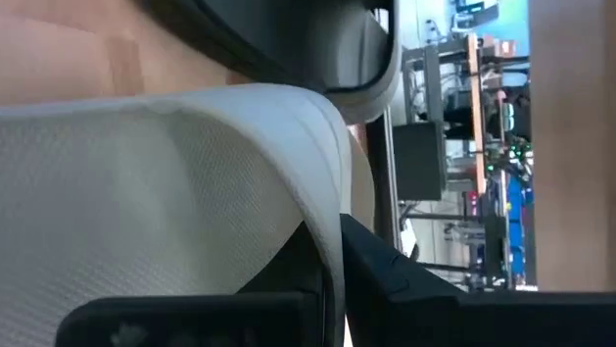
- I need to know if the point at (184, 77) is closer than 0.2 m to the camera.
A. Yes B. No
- A.
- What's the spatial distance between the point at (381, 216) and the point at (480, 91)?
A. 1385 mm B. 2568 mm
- B.
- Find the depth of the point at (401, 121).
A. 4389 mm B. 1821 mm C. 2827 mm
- C.
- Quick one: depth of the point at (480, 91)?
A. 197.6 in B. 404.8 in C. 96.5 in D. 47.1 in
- C.
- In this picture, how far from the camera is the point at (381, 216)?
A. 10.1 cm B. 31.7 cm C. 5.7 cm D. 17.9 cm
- B.
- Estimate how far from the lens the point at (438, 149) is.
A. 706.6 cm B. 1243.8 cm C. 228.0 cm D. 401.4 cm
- C.
